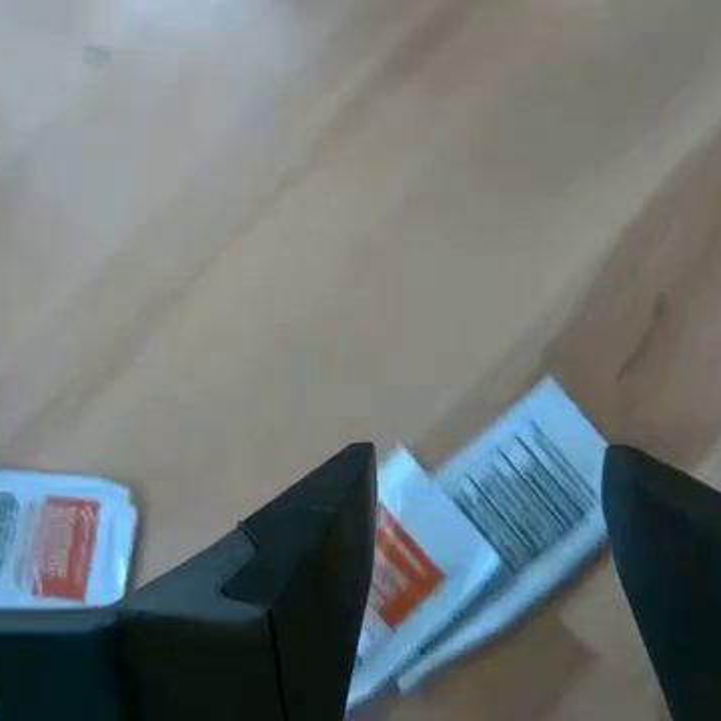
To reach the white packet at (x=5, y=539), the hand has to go left.
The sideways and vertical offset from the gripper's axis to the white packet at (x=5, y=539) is 112 mm to the left and 34 mm down.
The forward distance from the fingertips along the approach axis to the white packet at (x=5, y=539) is 30 mm.
